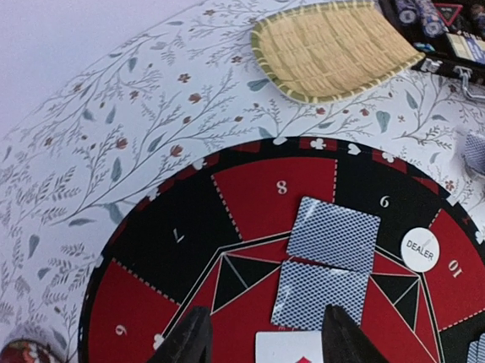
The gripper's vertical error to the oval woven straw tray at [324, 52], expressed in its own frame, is 0.08 m up.
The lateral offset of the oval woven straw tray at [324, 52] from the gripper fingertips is 0.08 m to the right.
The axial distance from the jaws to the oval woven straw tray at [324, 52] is 0.33 m.
